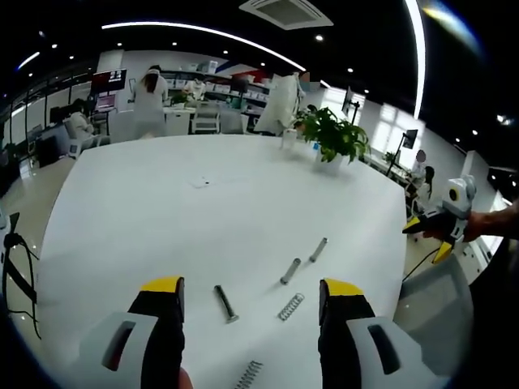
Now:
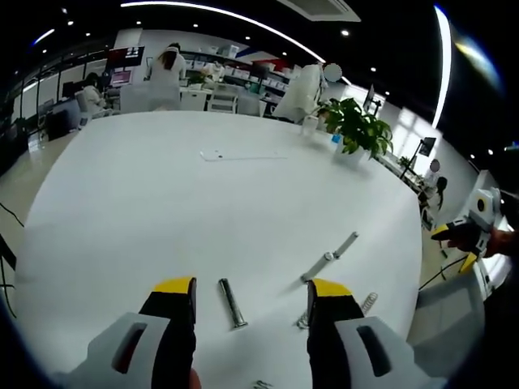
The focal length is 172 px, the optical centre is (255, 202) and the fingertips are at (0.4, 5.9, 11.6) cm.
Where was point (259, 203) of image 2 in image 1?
[243, 221]
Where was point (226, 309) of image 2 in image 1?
[221, 307]
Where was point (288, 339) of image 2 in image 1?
[273, 328]
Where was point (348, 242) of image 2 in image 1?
[321, 247]
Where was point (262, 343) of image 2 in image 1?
[252, 331]
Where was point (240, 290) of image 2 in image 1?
[232, 292]
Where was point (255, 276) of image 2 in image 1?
[243, 281]
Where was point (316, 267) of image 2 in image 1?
[290, 270]
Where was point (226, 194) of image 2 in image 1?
[215, 216]
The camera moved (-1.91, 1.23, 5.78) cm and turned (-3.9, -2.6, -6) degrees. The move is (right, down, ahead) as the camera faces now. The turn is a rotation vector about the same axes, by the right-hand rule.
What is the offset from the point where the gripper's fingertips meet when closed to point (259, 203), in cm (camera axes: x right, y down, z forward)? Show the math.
Match in image 1: (243, 221)
Lens distortion: small
Corrected for the turn = (243, 221) rotated by (3.9, 2.6, 6) degrees = (250, 208)
Disparity in x = 250 − 259 = -9 px, too small to triangulate
Depth by eye ≈ 31.8 cm
Right of the camera = (x − centre x) × depth ÷ focal length = (259 − 255) × 31.8 ÷ 172 = 0.7 cm
Down from the camera = (y − centre y) × depth ÷ focal length = (203 − 202) × 31.8 ÷ 172 = 0.2 cm
From the fingertips = (right, down, depth) − fingertips = (0.7, 0.2, 31.8) − (0.4, 5.9, 11.6) = (0.3, -5.7, 20.2) cm
Between the fingers? no
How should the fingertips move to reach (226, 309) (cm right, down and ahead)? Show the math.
Match in image 1: (221, 307)
Lens distortion: too large to triangulate
Depth by eye ≈ 15.5 cm
Right of the camera ≈ -3.0 cm
Down from the camera ≈ 11.3 cm
From the fingertips = (right, down, depth) − fingertips = (-3.0, 11.3, 15.5) − (0.4, 5.9, 11.6) = (-3.4, 5.4, 3.9) cm
Between the fingers? no
